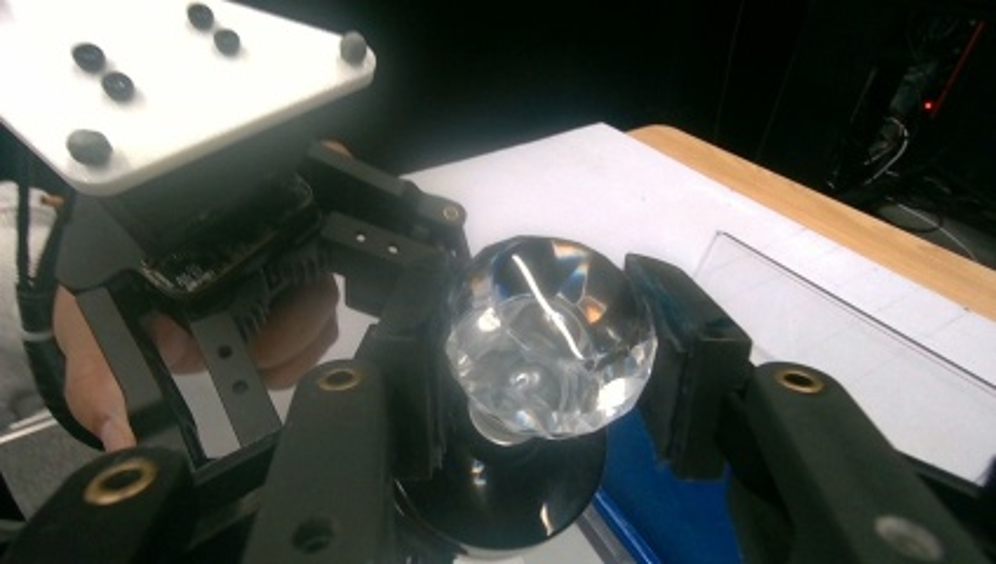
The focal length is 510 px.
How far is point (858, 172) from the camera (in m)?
1.603
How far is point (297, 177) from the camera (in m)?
0.143
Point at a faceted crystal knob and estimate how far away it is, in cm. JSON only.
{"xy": [550, 339], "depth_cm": 8.5}
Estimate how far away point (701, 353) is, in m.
0.076
